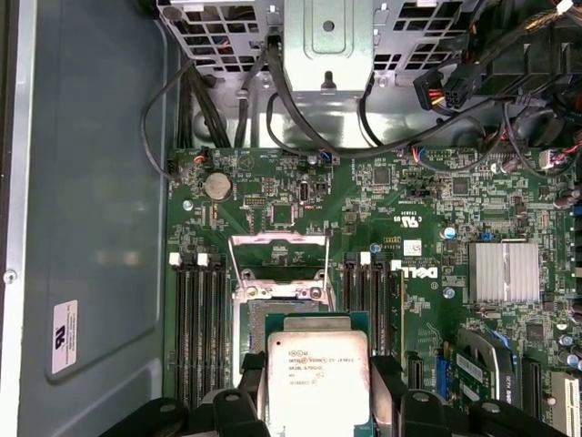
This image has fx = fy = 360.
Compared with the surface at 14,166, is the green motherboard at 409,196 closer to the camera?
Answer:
no
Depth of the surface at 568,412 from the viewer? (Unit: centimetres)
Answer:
24.5 centimetres
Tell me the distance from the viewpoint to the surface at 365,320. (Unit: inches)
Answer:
6.5 inches
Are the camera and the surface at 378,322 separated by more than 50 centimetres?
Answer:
no
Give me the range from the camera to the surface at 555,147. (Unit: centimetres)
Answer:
26.9 centimetres
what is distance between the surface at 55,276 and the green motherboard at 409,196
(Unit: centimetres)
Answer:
22.6 centimetres
